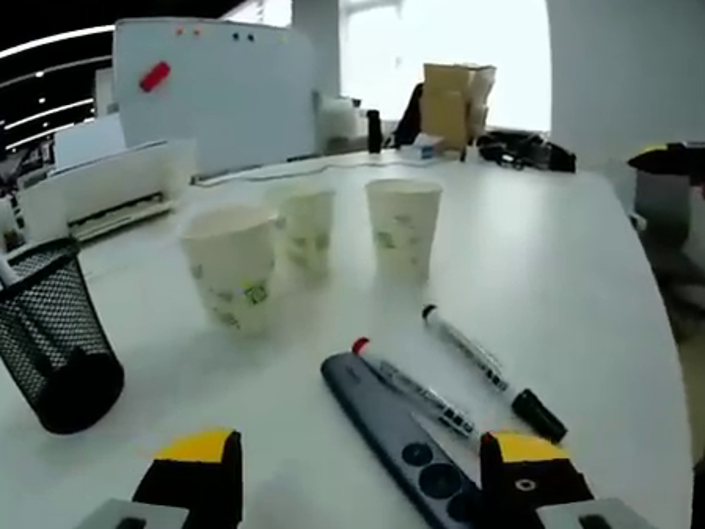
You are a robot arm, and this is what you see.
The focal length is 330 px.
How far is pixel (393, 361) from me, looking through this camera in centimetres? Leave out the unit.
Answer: 20.0
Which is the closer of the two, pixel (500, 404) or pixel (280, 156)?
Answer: pixel (500, 404)
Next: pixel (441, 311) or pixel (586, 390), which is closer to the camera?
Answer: pixel (586, 390)
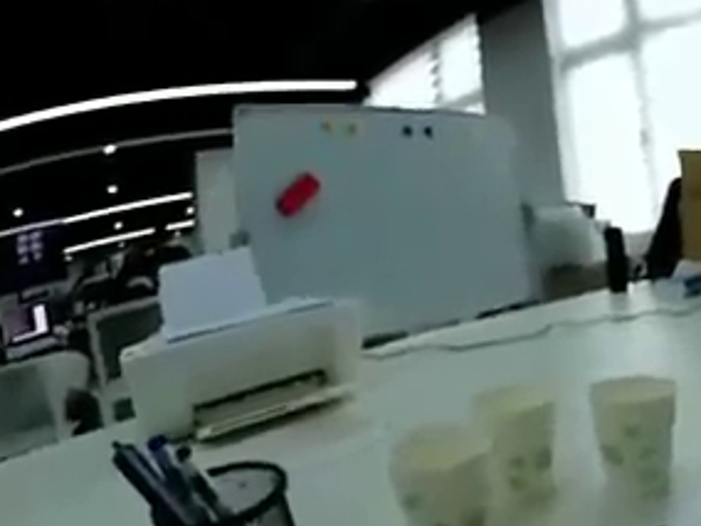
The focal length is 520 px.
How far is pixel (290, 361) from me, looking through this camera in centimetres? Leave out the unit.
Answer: 88.5
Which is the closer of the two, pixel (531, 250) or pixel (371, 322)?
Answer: pixel (371, 322)
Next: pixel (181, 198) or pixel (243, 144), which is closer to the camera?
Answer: pixel (243, 144)
